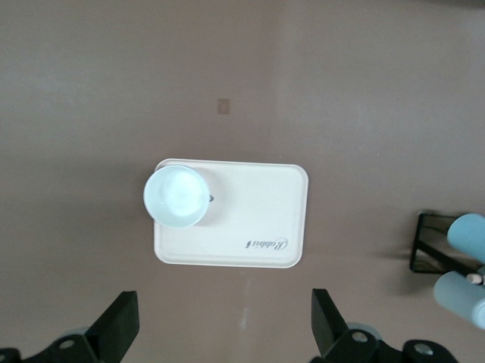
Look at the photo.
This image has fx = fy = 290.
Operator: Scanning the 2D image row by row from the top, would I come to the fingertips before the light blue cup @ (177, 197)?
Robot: No
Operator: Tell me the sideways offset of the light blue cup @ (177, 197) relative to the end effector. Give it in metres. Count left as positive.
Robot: 0.123
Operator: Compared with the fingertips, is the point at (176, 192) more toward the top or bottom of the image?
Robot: Top
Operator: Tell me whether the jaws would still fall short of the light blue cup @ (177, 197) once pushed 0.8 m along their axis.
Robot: No
